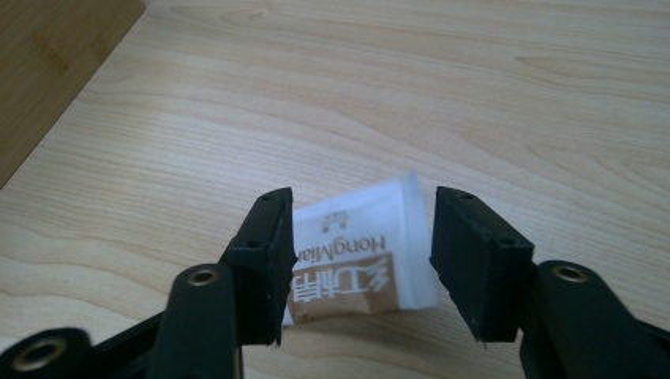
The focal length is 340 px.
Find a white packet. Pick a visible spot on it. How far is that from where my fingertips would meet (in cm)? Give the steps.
Where the fingertips would meet: at (361, 209), depth ≈ 11.2 cm
White packet: at (361, 283), depth ≈ 12.8 cm
Forward = object depth − fingertip depth = 12.8 − 11.2 = 1.6 cm
Right of the fingertips ≈ 0.1 cm
Down from the fingertips ≈ 2.9 cm
Total distance = √(forward² + right² + down²) = √(1.6² + 0.1² + 2.9²) = 3.3 cm
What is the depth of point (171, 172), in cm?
17.1
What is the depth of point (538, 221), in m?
0.143
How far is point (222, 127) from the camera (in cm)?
18.0
